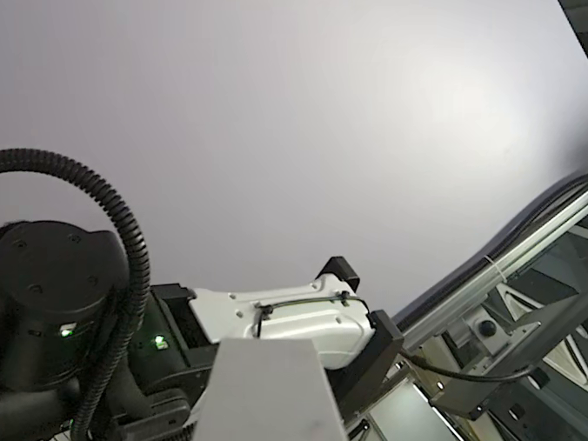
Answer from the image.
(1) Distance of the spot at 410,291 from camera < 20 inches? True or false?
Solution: false
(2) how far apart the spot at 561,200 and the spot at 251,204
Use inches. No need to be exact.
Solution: roughly 18 inches
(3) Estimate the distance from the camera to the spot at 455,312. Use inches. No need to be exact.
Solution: The camera is 35 inches from the spot at 455,312.
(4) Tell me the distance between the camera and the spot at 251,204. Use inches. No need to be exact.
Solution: About 33 inches from the camera.
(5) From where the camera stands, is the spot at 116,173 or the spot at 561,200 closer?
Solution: the spot at 116,173
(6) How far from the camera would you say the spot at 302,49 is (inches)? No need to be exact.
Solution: It's 31 inches away.
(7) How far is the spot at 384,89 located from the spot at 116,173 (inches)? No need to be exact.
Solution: The distance is about 15 inches.
